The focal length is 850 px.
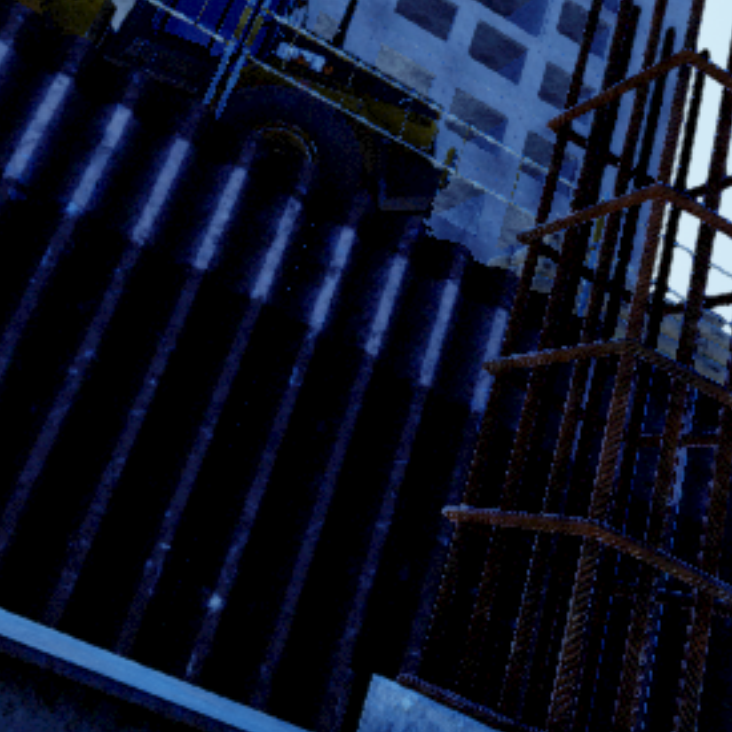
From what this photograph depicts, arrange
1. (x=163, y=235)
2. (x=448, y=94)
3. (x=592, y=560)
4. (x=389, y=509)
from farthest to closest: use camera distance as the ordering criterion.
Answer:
(x=448, y=94)
(x=389, y=509)
(x=163, y=235)
(x=592, y=560)

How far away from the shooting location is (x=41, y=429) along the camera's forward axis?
548cm

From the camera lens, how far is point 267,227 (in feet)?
21.2

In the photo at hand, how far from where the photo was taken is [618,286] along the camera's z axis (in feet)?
8.63

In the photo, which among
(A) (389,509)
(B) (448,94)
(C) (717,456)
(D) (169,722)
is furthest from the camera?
(B) (448,94)

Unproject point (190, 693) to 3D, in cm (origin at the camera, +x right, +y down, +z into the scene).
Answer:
(-35, 60, 173)

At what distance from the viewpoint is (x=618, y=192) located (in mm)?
2268

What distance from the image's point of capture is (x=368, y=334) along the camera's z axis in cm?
676

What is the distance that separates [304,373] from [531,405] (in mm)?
4296

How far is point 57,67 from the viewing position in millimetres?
5717

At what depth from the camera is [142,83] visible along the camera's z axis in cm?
600

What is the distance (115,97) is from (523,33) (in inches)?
1492

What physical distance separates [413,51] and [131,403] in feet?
113

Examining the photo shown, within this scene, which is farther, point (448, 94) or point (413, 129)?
point (448, 94)

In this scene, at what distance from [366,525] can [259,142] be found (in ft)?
9.75

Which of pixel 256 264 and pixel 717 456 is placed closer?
pixel 717 456

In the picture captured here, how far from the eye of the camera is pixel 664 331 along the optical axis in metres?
9.60

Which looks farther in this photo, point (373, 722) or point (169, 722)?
point (373, 722)

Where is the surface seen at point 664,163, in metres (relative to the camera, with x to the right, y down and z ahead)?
(0.70, -0.51, 2.15)

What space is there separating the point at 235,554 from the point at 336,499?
889 millimetres

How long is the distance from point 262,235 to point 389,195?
11.7 feet

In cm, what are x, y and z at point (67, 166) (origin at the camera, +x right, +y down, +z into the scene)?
(-217, -145, 579)

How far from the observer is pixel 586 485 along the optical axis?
7780 mm
